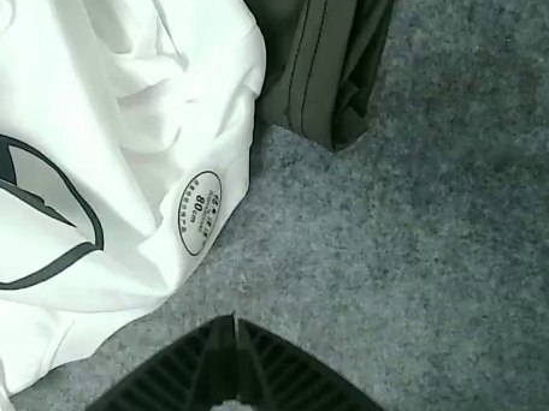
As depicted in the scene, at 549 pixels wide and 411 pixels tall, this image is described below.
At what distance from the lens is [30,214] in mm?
184

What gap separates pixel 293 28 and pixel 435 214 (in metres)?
0.101

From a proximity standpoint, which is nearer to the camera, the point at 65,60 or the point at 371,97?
the point at 65,60

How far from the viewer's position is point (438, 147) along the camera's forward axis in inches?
9.45

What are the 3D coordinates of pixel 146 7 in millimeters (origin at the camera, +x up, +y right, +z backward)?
(76, -49, -213)

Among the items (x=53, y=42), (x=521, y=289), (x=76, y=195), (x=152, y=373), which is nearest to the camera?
(x=152, y=373)

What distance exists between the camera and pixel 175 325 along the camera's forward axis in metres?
0.249

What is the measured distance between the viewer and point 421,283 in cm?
24.2

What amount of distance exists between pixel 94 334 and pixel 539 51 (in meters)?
0.224

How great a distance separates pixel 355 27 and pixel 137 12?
8.4cm

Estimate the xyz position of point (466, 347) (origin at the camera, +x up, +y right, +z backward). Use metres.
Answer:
(-0.064, 0.086, -0.242)

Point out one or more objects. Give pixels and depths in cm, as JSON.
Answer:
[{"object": "white shirt", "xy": [29, 167], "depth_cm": 21.4}, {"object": "olive shirt", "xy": [318, 33], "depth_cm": 20.8}]

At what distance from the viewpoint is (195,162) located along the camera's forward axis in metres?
0.209

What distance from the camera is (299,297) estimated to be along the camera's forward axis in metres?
0.245

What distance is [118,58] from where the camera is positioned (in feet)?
0.682

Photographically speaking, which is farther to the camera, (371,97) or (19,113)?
(371,97)

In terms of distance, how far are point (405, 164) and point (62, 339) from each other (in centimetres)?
16.5

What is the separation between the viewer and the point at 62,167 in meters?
0.206
